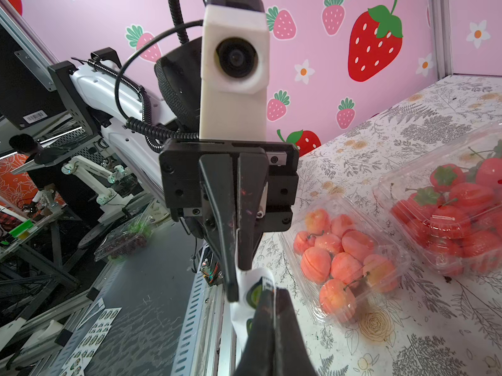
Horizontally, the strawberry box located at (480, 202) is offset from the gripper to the right.
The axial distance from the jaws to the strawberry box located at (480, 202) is 15 cm.
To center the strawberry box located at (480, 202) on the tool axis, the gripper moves 24 cm to the right and 4 cm down.
